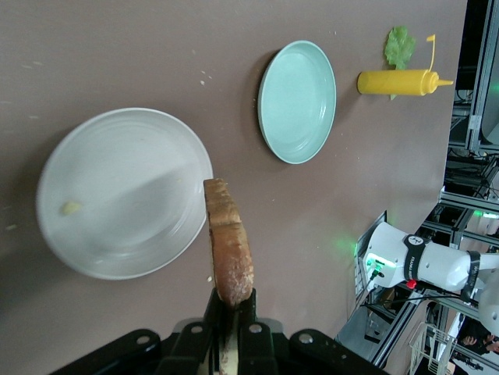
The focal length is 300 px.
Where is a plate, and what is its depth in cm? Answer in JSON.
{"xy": [120, 195], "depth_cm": 34.4}
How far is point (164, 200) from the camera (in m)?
0.390
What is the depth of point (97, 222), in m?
0.333
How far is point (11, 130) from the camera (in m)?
0.277
